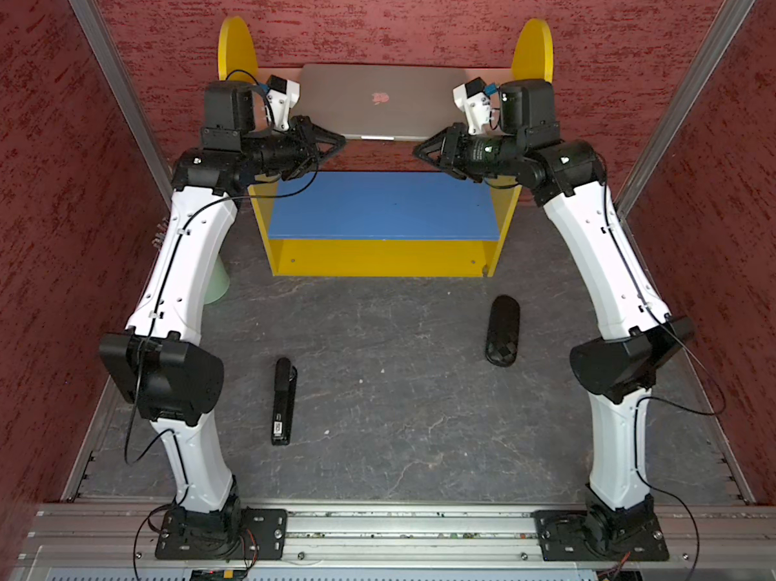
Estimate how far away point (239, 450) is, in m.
0.842
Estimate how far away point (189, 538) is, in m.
0.689
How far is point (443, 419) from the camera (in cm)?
87.7
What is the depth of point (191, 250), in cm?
51.7
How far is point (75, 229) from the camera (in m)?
0.864
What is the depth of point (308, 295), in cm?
105.5
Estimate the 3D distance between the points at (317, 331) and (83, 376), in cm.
45.2
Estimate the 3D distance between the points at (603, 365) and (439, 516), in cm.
42.9
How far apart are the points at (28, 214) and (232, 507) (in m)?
0.555
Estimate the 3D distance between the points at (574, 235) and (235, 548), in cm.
68.8
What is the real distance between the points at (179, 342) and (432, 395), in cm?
56.5
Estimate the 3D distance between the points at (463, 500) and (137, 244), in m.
0.880
